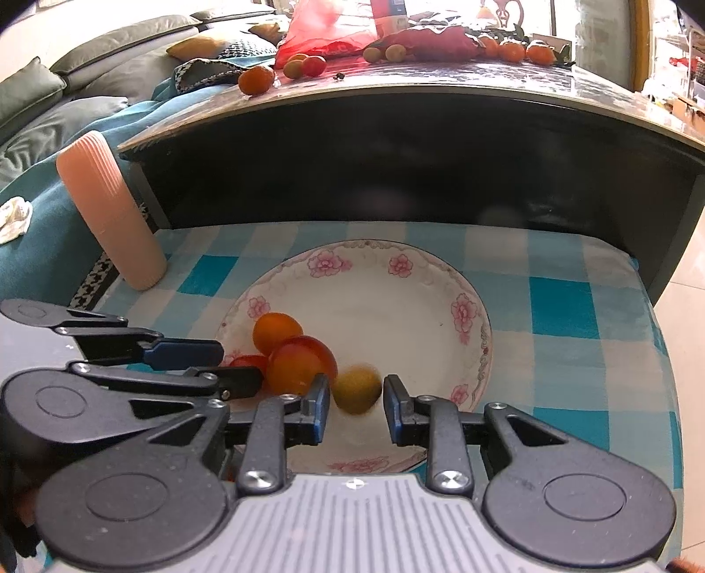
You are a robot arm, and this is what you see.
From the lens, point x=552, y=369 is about 19 cm away.
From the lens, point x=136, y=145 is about 29 cm away.
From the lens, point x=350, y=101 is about 22 cm away.
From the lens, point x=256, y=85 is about 26 cm away.
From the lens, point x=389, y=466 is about 15 cm away.
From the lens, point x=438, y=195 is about 27 cm away.
